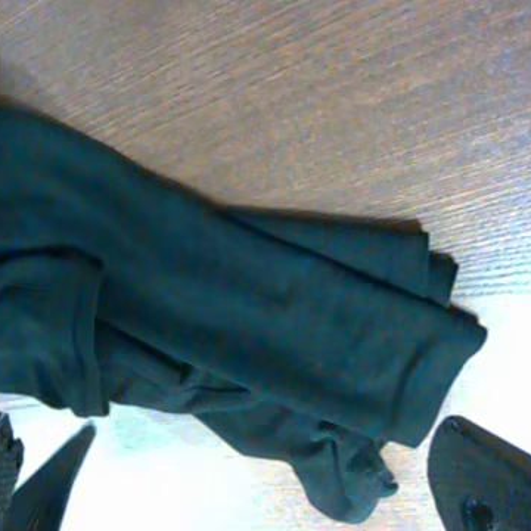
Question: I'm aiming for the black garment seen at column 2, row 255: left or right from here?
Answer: Left

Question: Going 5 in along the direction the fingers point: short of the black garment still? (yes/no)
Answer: Yes

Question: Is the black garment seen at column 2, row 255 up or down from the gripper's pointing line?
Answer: Down

